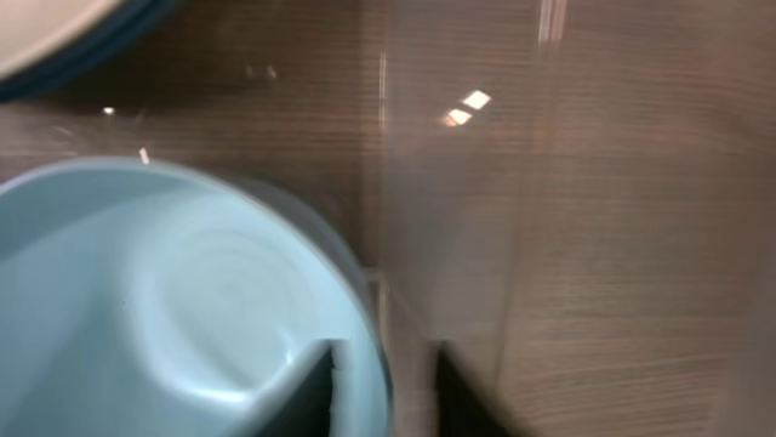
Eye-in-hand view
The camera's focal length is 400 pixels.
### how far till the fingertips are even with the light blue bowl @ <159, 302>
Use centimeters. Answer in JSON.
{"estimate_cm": 5.9}

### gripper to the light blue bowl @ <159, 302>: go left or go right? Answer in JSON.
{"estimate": "left"}

